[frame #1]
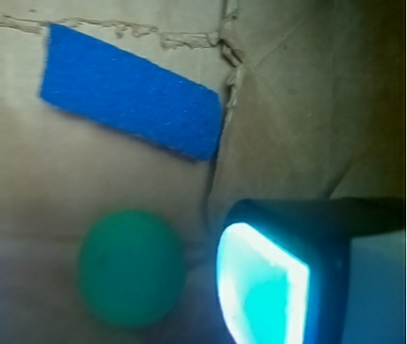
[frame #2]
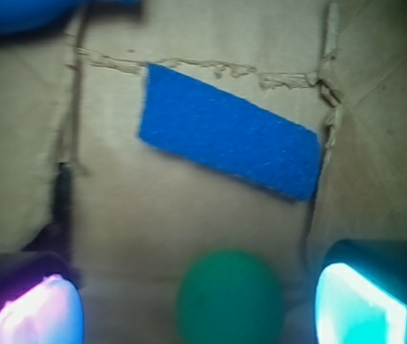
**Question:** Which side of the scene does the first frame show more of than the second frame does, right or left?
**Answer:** Right.

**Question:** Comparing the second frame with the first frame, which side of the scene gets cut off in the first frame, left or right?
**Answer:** Left.

